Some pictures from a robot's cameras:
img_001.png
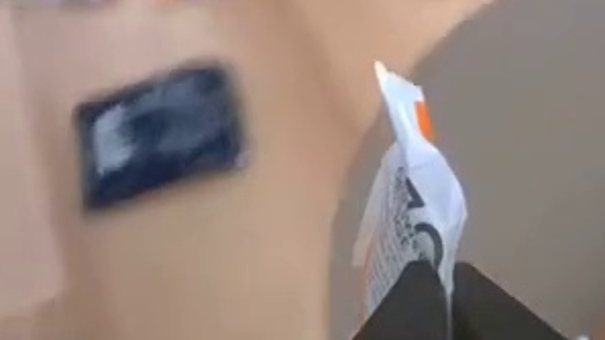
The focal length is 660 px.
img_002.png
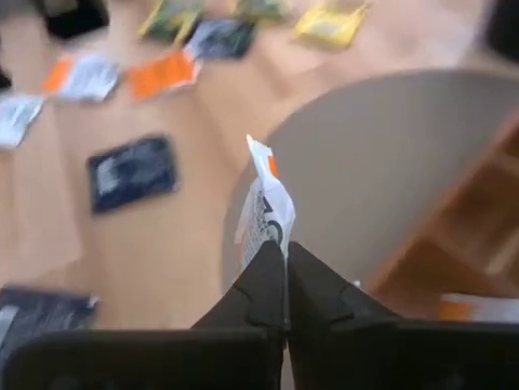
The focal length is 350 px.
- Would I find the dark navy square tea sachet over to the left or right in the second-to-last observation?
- left
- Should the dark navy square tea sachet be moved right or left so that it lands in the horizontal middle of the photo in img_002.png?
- right
